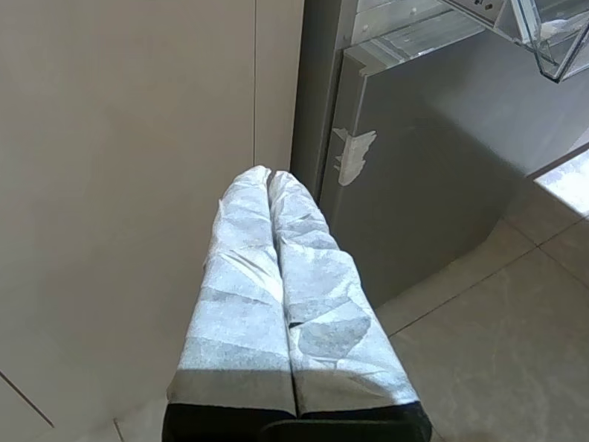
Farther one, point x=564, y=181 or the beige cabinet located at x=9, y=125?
point x=564, y=181
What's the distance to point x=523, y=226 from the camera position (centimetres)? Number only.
144.3
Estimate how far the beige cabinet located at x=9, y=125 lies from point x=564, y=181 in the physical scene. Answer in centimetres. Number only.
153.7
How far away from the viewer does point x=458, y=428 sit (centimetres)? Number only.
112.8
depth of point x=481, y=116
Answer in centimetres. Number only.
82.3
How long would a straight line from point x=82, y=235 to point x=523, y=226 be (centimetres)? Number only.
122.8
